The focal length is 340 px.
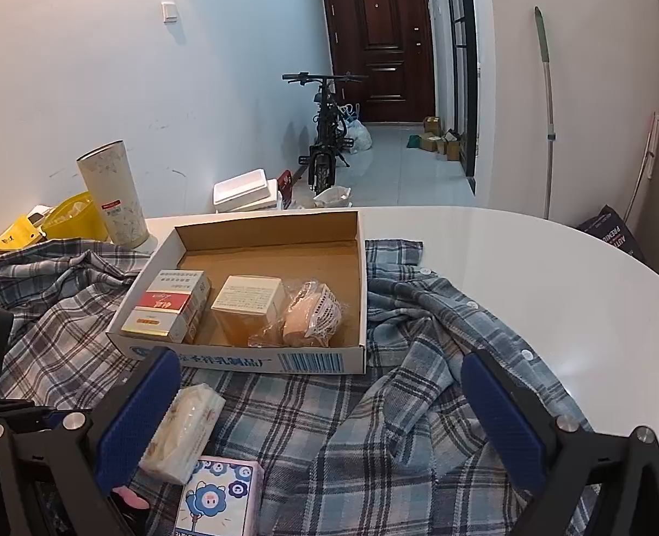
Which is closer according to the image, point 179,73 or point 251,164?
point 179,73

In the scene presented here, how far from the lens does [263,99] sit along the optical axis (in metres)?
1.86

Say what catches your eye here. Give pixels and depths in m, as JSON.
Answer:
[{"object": "white round table", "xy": [565, 270], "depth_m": 0.328}, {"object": "blue cartoon flower", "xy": [215, 505], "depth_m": 0.155}]

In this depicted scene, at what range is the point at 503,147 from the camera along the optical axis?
120.6 centimetres

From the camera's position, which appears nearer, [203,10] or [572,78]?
[572,78]

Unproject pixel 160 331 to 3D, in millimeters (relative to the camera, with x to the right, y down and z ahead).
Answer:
(-140, 54, 250)

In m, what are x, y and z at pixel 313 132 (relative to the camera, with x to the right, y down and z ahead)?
(-0.145, -1.245, 2.911)

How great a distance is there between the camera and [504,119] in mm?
1138

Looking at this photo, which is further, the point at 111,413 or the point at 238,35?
the point at 238,35

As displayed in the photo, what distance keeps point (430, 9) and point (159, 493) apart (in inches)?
162.13

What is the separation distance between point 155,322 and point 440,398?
0.770 ft

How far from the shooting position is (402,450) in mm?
185

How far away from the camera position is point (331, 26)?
313.0cm

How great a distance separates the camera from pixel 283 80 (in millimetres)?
2141

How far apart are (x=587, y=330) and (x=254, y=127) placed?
1.90 meters

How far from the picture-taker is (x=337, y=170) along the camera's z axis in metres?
2.65

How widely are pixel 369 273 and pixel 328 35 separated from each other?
3868mm

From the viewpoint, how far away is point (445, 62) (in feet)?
8.74
